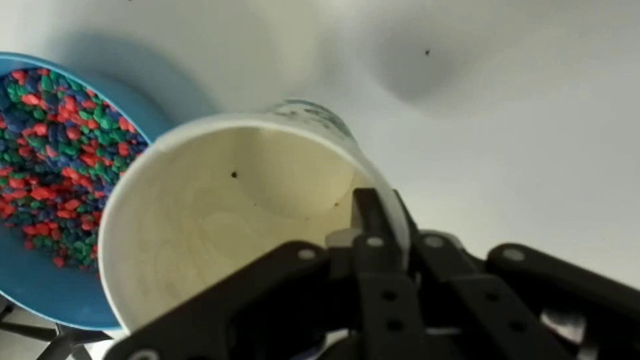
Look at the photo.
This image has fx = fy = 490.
Depth reading at the point at [458, 331] (centimeters)?
10.0
Depth reading at the point at [402, 49] (centimeters)?
25.8
Depth reading at the point at [313, 210] (centimeters)?
22.2
Depth reading at the point at [619, 126] (centimeters)?
25.7
Depth reading at the point at [306, 86] (centimeters)?
27.7
Depth reading at the point at [197, 182] (centimeters)?
19.5
If I'm looking through this camera, how far away is the point at [61, 134] (centimeters)?
27.6
